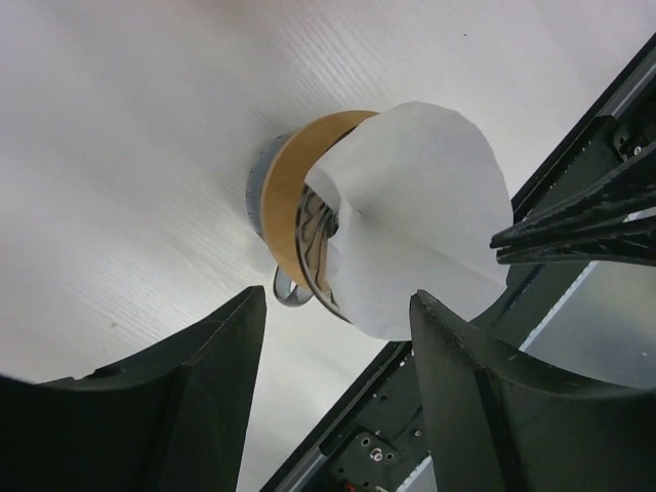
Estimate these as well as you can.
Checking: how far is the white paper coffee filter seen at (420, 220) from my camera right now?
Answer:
20.2 cm
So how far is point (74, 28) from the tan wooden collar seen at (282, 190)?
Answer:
18.7 cm
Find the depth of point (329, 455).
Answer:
42.2 cm
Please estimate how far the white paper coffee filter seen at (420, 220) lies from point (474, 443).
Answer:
13.6 cm
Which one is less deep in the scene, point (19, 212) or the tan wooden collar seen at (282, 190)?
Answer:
The tan wooden collar seen at (282, 190)
